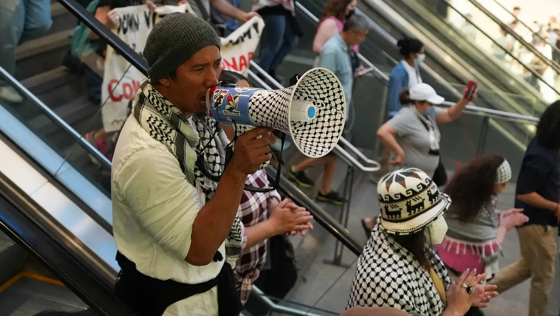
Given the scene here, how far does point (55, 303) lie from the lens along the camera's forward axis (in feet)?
6.21

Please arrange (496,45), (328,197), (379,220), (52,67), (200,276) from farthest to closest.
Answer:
(496,45)
(328,197)
(52,67)
(379,220)
(200,276)

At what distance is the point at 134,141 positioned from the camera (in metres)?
1.27

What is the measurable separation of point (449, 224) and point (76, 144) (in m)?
1.99

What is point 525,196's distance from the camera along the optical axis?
3600 mm

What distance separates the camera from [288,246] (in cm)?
252

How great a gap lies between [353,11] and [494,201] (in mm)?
2169

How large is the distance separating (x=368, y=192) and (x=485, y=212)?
1.29 meters

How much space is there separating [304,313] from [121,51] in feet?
4.25

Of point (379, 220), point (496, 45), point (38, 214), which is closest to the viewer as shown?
point (379, 220)

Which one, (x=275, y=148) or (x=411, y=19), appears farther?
(x=411, y=19)

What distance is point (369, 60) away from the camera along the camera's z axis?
18.8 ft

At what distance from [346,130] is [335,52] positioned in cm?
79

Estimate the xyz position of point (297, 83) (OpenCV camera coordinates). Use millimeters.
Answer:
(35, -150, 1173)

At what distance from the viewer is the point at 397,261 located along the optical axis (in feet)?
6.21

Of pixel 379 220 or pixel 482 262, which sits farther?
pixel 482 262

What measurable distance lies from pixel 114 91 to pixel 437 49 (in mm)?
4442

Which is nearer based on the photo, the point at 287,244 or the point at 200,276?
the point at 200,276

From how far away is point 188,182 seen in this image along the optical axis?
51.2 inches

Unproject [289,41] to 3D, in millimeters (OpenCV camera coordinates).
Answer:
(81, -1017, 5108)

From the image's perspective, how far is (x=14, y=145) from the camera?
8.76 feet

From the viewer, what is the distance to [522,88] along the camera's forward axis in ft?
18.3

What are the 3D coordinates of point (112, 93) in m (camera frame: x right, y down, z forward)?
(-0.76, -0.29, 2.67)
